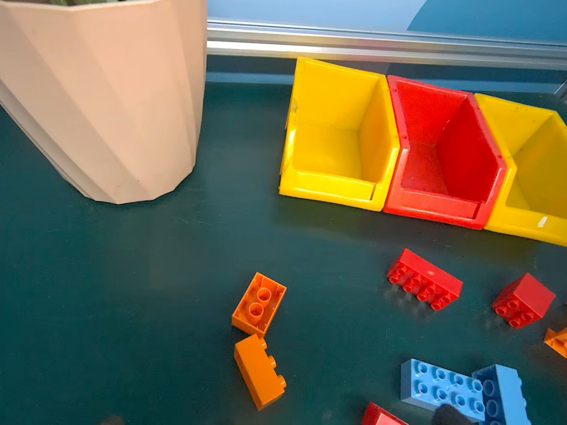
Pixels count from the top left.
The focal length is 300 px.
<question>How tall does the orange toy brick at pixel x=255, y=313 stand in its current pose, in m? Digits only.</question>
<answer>0.023</answer>
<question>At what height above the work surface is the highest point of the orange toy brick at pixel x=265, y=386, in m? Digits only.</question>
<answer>0.031</answer>
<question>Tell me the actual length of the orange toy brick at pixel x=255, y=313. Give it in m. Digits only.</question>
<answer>0.052</answer>
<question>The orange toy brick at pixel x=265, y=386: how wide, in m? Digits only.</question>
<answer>0.026</answer>
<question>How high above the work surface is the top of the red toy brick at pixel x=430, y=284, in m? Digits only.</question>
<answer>0.033</answer>
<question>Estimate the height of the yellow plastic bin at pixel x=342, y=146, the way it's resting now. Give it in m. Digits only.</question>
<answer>0.077</answer>
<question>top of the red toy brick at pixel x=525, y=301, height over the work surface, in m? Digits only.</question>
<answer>0.033</answer>
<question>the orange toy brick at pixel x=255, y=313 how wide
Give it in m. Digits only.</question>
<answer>0.032</answer>
